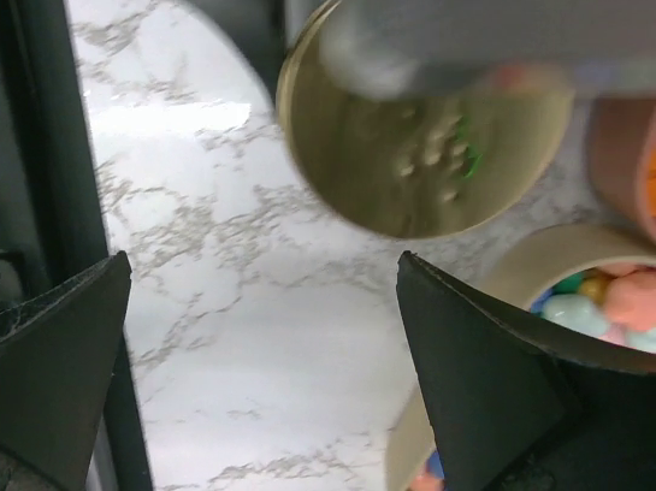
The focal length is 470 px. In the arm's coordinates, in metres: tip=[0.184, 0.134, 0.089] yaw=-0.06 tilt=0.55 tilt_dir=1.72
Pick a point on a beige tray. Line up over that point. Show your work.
Beige tray: pixel (550, 255)
Where the gripper would land: (285, 192)
Gap right in the image ≈ 0.110 m
Gap up in the image ≈ -0.013 m
Image right, in the arm's axes = (cos(yaw), sin(yaw)) = (cos(-0.06), sin(-0.06)) = (0.998, -0.060)
Image up, in the arm's axes = (-sin(yaw), cos(yaw)) = (0.060, 0.998)
Move = gap right × image right + gap up × image up = 0.110 × (0.998, -0.060) + (-0.013) × (0.060, 0.998) = (0.109, -0.020) m
Goal = tip + move = (0.184, 0.134) + (0.109, -0.020) = (0.293, 0.114) m
Distance to move = √(0.109² + (-0.020)²) = 0.111 m
Lined up before moving (within 0.02 m)? 0.111 ≥ 0.02, so no
